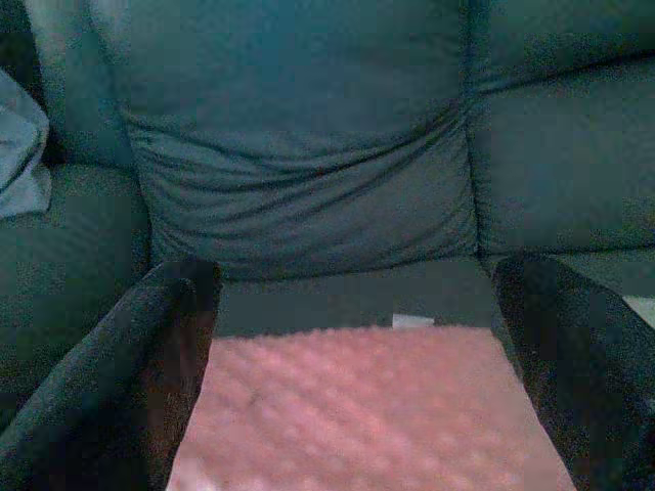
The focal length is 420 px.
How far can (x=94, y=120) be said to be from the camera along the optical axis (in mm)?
621

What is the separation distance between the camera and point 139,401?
0.200 feet

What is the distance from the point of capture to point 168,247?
598 millimetres

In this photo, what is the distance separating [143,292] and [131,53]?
0.554 m

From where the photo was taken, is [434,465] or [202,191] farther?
[202,191]

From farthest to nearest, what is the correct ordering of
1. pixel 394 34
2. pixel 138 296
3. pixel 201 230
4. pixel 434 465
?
pixel 201 230 → pixel 394 34 → pixel 434 465 → pixel 138 296

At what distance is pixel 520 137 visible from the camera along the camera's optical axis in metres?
0.531

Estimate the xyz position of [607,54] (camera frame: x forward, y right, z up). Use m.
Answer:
(0.501, 0.341, 0.227)

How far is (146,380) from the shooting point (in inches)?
2.46

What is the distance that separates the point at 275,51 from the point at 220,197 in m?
0.195

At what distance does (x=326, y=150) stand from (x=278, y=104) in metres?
0.081

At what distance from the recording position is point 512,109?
0.536 meters

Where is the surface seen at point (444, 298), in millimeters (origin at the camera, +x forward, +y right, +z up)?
(488, 139, -68)

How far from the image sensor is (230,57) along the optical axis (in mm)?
488

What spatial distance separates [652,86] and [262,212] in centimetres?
50.0

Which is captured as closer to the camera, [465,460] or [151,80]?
[465,460]

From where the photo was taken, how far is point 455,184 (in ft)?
1.809

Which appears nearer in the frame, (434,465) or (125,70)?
(434,465)

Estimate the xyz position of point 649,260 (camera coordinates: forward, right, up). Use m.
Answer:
(0.495, 0.388, -0.023)

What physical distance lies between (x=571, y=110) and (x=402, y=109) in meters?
0.211

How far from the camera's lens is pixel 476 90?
54.8 centimetres

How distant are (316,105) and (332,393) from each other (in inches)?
13.79

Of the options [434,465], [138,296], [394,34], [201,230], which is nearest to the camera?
[138,296]
